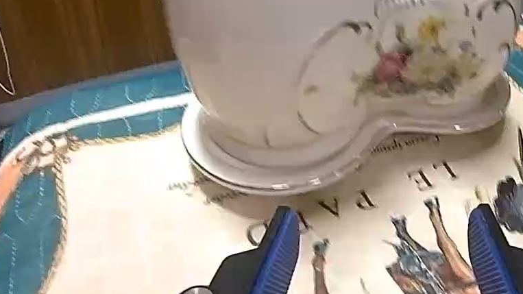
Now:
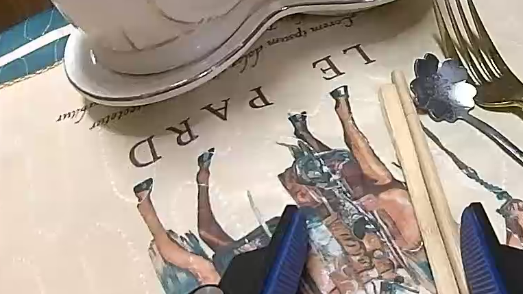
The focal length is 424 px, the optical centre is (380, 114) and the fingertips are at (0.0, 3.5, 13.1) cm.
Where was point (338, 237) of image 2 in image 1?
out of view
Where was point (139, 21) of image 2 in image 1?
[283, 127]
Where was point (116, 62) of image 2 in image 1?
[243, 152]
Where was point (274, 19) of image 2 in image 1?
[383, 135]
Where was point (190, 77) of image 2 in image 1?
[319, 178]
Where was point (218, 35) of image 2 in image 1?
[337, 143]
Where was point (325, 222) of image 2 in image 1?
out of view
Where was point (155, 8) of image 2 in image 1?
[300, 119]
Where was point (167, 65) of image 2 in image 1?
[289, 161]
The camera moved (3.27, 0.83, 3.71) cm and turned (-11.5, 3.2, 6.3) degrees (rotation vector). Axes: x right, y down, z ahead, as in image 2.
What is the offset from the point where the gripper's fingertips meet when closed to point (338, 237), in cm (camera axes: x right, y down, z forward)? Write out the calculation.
In image 1: out of view, so can't triangulate
Depth by eye ~ 12.8 cm
Right of the camera = (x - centre x) * depth / focal length = (338 - 380) * 12.8 / 424 = -1.3 cm
Down from the camera = (y - centre y) * depth / focal length = (237 - 114) * 12.8 / 424 = 3.7 cm
From the fingertips = (right, down, depth) - fingertips = (-1.3, 3.7, 12.8) - (0.0, 3.5, 13.1) = (-1.3, 0.2, -0.3) cm
Would closing now pinch that exact spot? yes
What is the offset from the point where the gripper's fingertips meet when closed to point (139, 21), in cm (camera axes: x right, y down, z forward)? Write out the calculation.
In image 1: (283, 127)
Lens distortion: too large to triangulate
Depth by eye ~ 12.4 cm
Right of the camera ~ -8.2 cm
Down from the camera ~ -3.2 cm
From the fingertips = (right, down, depth) - fingertips = (-8.2, -3.2, 12.4) - (0.0, 3.5, 13.1) = (-8.2, -6.7, -0.7) cm
Would closing now pinch that exact spot? no
